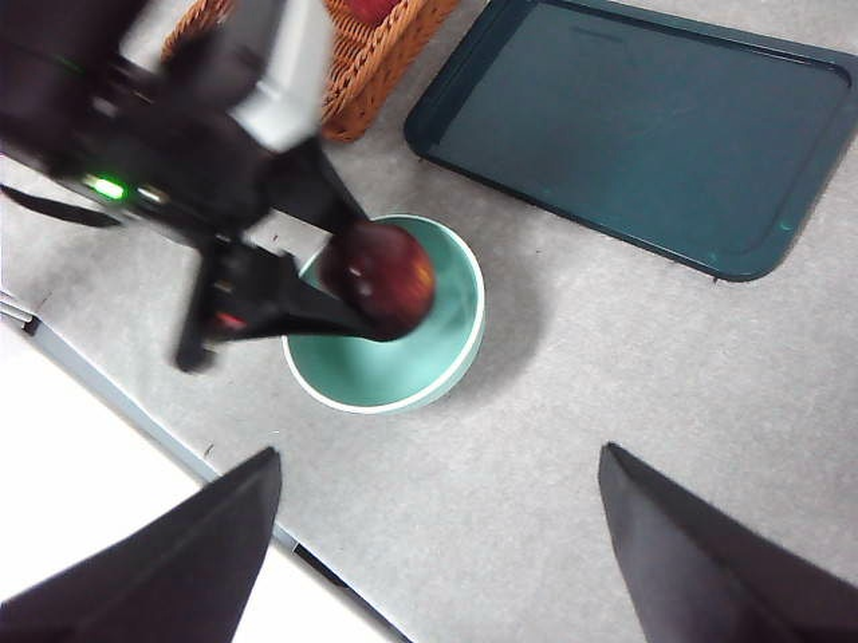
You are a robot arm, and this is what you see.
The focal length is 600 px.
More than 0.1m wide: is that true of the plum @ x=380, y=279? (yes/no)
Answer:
no
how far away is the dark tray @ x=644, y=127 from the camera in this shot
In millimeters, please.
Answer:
391mm
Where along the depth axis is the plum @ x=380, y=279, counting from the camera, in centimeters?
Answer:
28.5cm
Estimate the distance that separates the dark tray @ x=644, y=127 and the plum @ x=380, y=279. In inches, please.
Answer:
8.6in
